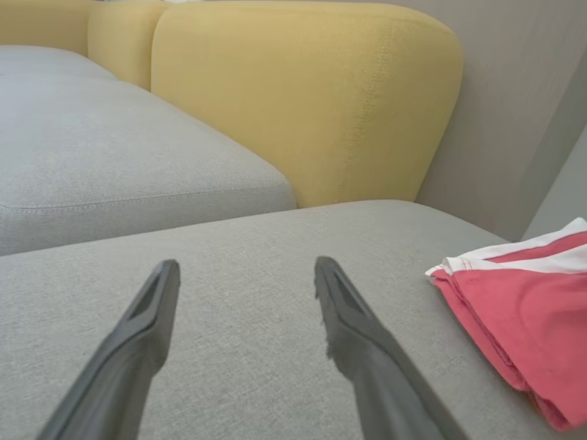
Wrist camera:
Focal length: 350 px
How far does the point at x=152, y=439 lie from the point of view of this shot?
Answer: About 16.1cm.
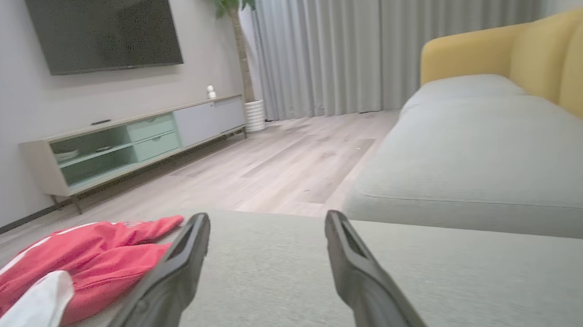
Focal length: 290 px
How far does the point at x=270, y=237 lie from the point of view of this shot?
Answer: About 40.3cm.
